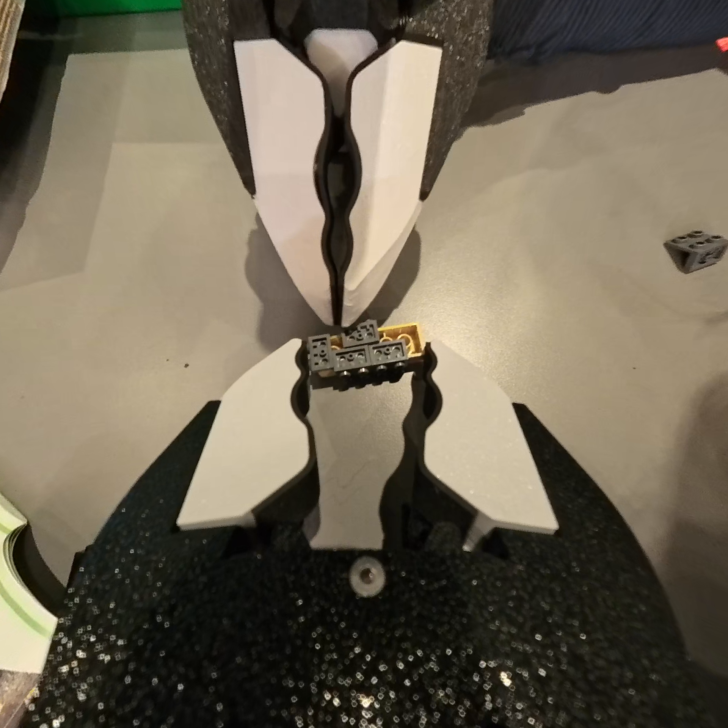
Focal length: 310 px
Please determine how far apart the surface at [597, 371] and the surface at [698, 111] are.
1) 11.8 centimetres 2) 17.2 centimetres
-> 2)
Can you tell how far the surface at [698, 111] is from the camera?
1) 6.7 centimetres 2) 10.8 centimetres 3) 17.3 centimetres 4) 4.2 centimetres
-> 3)
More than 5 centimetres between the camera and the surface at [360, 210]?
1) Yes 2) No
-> 1)
